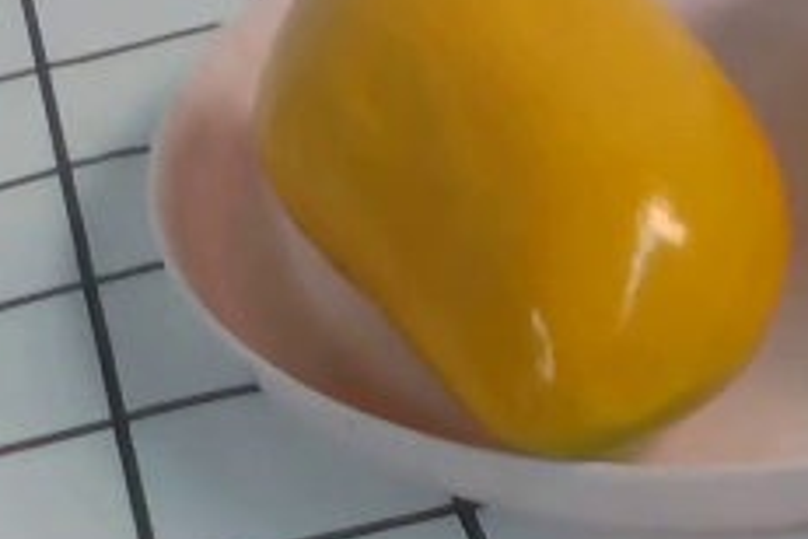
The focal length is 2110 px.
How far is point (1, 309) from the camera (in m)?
0.374
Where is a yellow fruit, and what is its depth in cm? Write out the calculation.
Location: (505, 141)
Edge pixels: (375, 305), (679, 21)
Apparent size = √((679 − 375)² + (305 − 21)²) = 416 px
Actual size ≈ 6.1 cm
Depth = focal length × actual size / apparent size = 2110 × 6.1 / 416 = 30.9 cm
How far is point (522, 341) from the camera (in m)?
0.281
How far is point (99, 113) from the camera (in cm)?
41.6
